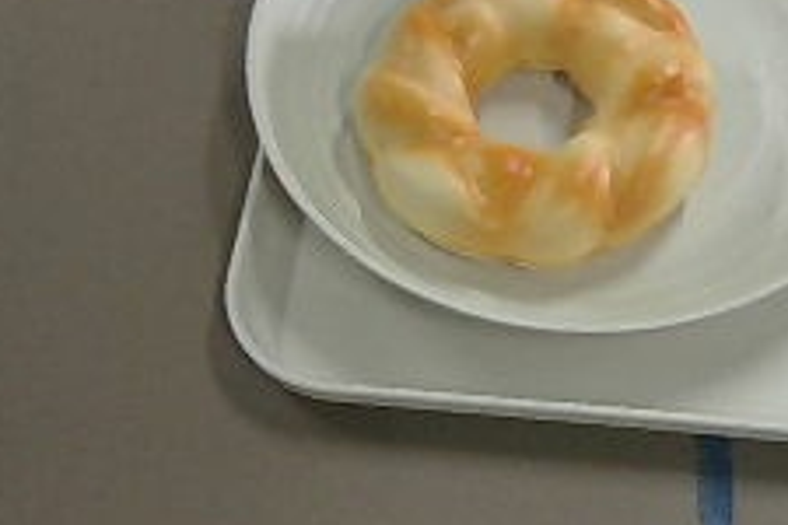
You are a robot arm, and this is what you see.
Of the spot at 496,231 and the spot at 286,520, the spot at 286,520 is lower.
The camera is 40 centimetres above the tabletop.
